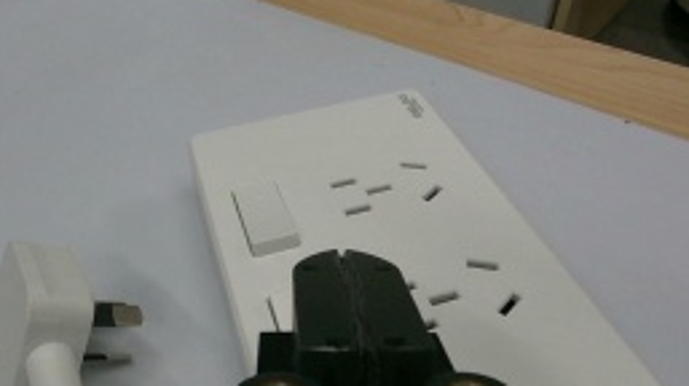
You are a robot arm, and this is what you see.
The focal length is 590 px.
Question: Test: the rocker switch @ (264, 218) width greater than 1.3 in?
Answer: no

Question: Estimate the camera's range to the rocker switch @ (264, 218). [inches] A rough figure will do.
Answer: 7 in

